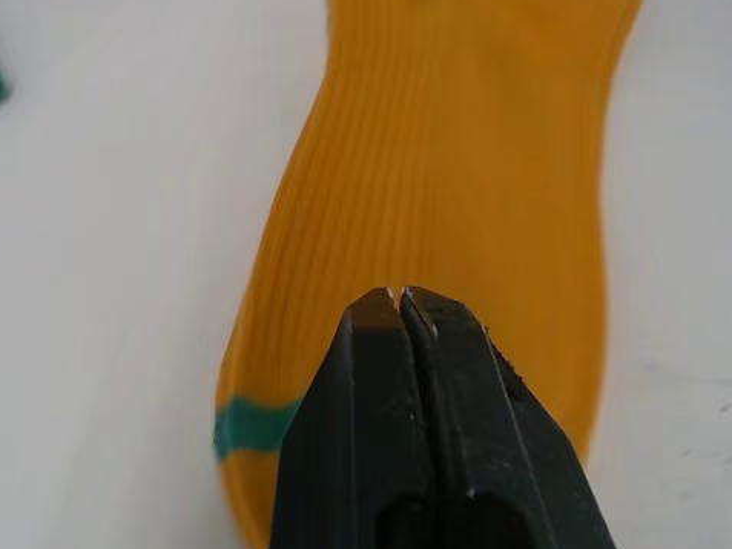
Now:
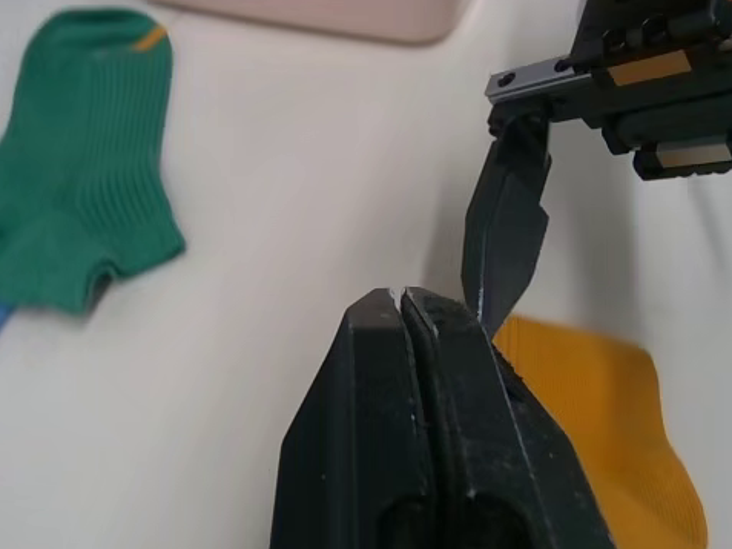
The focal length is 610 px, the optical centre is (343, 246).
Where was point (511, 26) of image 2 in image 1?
out of view
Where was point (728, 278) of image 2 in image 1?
[671, 10]
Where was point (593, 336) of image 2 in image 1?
[510, 89]
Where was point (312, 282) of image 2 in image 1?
[163, 99]
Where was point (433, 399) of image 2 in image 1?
on the gripper
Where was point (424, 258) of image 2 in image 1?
[300, 50]
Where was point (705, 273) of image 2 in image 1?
[643, 9]
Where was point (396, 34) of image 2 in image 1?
out of view
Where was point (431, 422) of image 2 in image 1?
on the gripper
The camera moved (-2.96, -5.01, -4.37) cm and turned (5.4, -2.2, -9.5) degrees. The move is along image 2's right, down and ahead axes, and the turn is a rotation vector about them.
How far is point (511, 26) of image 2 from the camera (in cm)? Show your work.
Same point in image 1: out of view, so can't triangulate
Estimated depth ≈ 35.6 cm
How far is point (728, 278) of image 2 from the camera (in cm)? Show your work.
Same point in image 1: (671, 10)
Lens distortion: small
Corrected for the turn = (671, 10) rotated by (-5.4, 2.2, 9.5) degrees = (722, 127)
Disparity in y = 127 - 278 = -151 px
Pixels from centre = 127 - 246 = -119 px
Depth = (focal length × move down - pixels from centre × move ahead) / disparity = (610 × (-5.01) - (-119) × (-4.37)) / (-151) = (-3056.1 - 520.03) / (-151) = -3576.13 / (-151) = 23.7 cm
